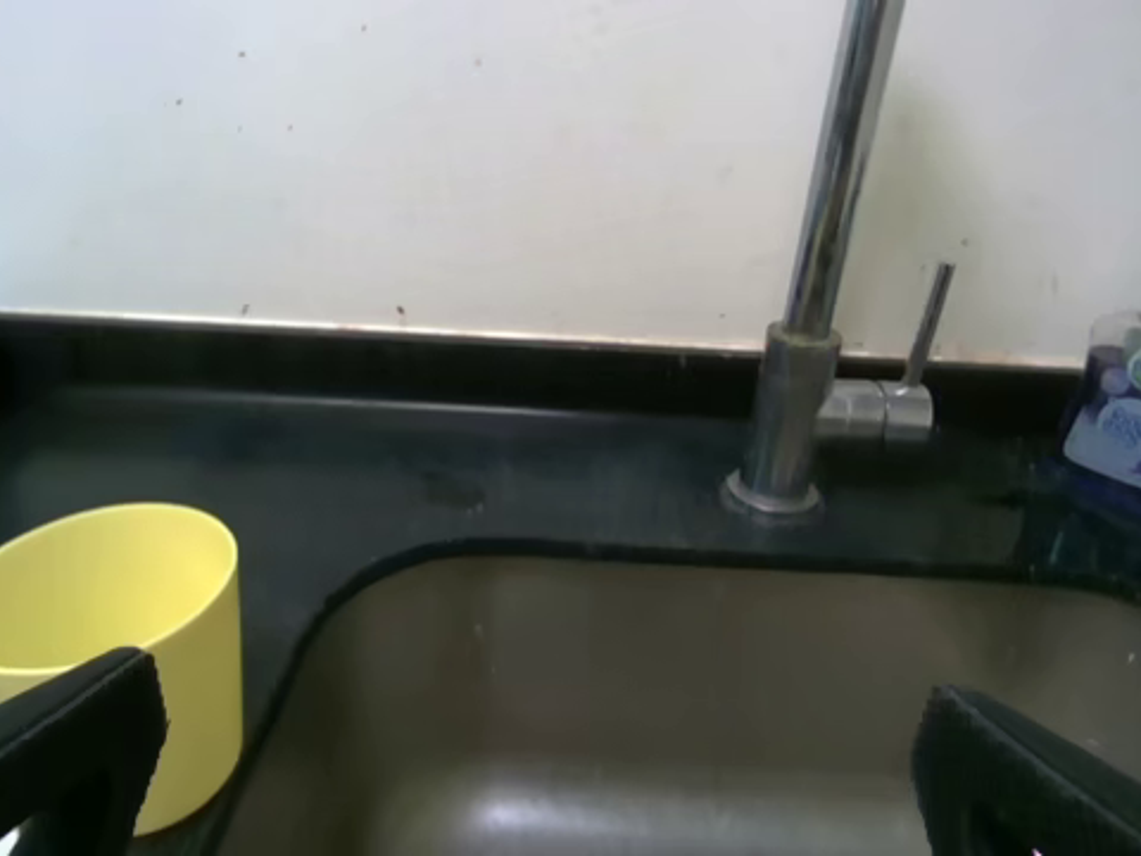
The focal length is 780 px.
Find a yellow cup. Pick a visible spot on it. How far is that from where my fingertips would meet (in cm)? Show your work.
Where the fingertips would meet: pixel (546, 668), depth: about 9.8 cm
Yellow cup: pixel (117, 578), depth: about 25.3 cm
Ahead = object depth - fingertip depth = 25.3 - 9.8 = 15.5 cm
Right of the fingertips: about -14.0 cm
Down from the fingertips: about 1.7 cm
Straight-line distance = sqrt(ahead^2 + right^2 + down^2) = sqrt(15.5^2 + (-14.0)^2 + 1.7^2) = 21.0 cm
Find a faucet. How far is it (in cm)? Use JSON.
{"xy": [809, 405], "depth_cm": 37.2}
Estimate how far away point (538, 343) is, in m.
0.473
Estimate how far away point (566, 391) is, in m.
0.478
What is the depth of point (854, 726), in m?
0.382
